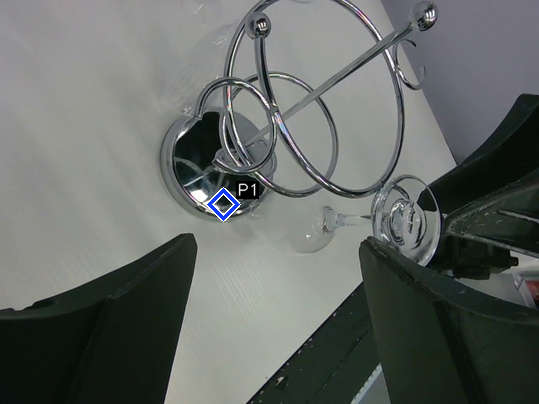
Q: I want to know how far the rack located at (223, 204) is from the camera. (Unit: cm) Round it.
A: 41cm
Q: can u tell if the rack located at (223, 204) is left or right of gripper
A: left
